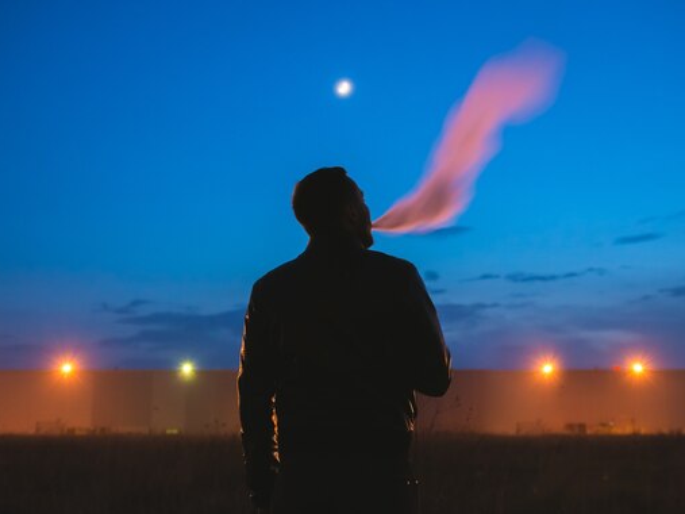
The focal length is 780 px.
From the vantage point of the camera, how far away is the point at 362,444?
2369 millimetres

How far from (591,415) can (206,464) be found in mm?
26287

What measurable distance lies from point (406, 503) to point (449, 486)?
23.5 feet

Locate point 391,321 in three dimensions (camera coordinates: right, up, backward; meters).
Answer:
(0.15, -0.20, -2.39)

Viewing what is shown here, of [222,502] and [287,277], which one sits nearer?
[287,277]

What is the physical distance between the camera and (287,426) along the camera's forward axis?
8.15ft

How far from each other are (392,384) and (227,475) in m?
8.84

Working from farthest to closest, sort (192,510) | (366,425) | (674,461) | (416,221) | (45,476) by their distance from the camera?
1. (674,461)
2. (45,476)
3. (192,510)
4. (416,221)
5. (366,425)

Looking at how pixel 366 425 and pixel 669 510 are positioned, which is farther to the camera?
pixel 669 510

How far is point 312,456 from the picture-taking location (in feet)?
7.93

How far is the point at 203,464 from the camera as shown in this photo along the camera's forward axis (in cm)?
1179

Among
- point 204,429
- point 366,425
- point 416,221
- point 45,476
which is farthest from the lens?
point 204,429

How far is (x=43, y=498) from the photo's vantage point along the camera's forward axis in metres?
8.92

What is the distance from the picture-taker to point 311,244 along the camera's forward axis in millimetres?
2615

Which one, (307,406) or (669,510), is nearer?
(307,406)

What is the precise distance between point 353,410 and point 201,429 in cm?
3211

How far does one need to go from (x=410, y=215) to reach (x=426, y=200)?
31 cm

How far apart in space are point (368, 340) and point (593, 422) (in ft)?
112

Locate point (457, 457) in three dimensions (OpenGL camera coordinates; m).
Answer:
(1.85, -3.23, -12.58)

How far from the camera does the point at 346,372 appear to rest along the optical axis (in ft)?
7.81

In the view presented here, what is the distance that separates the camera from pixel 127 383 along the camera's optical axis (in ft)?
119

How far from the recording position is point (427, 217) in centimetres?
356

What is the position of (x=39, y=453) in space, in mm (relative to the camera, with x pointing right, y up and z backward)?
(-5603, -3641, -14562)
